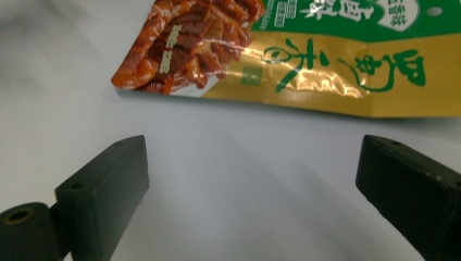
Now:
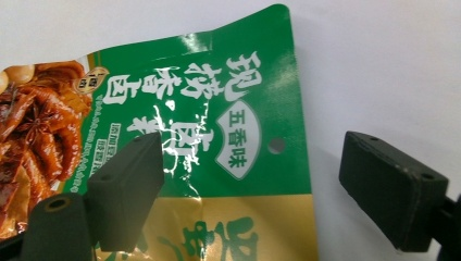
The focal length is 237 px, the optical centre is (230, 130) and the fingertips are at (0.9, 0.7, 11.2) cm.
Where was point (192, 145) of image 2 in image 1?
[357, 13]
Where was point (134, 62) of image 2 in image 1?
out of view
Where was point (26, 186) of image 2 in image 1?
[219, 23]
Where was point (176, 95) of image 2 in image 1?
out of view
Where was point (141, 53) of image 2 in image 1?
out of view
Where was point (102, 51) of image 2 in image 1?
out of view
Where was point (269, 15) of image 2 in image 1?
out of view
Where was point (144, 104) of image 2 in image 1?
out of view
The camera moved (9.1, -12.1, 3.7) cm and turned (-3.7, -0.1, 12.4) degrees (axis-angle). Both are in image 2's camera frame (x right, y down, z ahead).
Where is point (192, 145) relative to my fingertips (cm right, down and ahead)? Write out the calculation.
Match in image 1: (357, 13)
Lens distortion: small
With the camera's turn undone = (357, 13) rotated by (3.7, 0.1, -12.4) degrees = (332, -33)
Shift in y = -33 - 145 = -178 px
Pixels from centre = -33 - 130 = -163 px
Depth = (focal length * move down - pixels from centre * move ahead) / shift = (237 * (-12.1) - (-163) * 3.7) / (-178) = (-2867.7 - (-603.1)) / (-178) = -2264.6 / (-178) = 12.7 cm
Right of the camera = (x - centre x) * depth / focal length = (192 - 230) * 12.7 / 237 = -2.0 cm
Down from the camera = (y - centre y) * depth / focal length = (145 - 130) * 12.7 / 237 = 0.8 cm
Offset = (right, down, depth) - fingertips = (-2.0, 0.8, 12.7) - (0.9, 0.7, 11.2) = (-2.9, 0.1, 1.5) cm
Would closing now pinch that exact spot? maybe
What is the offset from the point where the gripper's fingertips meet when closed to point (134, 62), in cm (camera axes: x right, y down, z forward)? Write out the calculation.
Match in image 1: out of view, so can't triangulate
Depth by eye ≈ 15.4 cm
Right of the camera = (x - centre x) * depth / focal length = (134 - 230) * 15.4 / 237 = -6.2 cm
Down from the camera = (y - centre y) * depth / focal length = (62 - 130) * 15.4 / 237 = -4.4 cm
Offset = (right, down, depth) - fingertips = (-6.2, -4.4, 15.4) - (0.9, 0.7, 11.2) = (-7.1, -5.1, 4.2) cm
Would closing now pinch that exact spot? no
